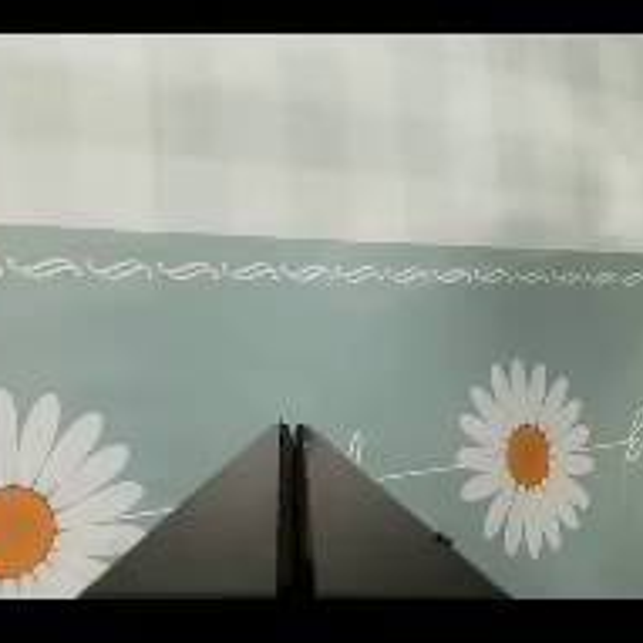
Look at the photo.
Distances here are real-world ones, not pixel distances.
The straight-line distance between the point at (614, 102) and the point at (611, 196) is 7.3 cm.
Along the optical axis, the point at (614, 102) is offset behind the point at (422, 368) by 12.8 cm.
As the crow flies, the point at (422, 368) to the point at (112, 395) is 18.4 cm.
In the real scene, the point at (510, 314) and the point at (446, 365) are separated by 6.4 cm, point to point.
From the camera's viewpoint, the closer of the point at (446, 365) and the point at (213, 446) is the point at (213, 446).
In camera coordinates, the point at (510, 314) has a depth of 51.1 cm.
